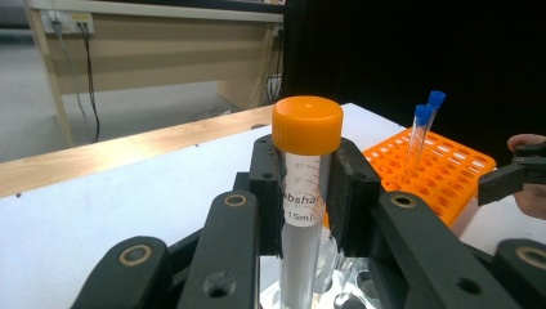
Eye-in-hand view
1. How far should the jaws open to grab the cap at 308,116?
roughly 2.2 centimeters
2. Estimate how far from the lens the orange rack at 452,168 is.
Roughly 35.8 centimeters from the viewpoint.
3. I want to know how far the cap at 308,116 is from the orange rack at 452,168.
It comes to 35.2 centimeters.
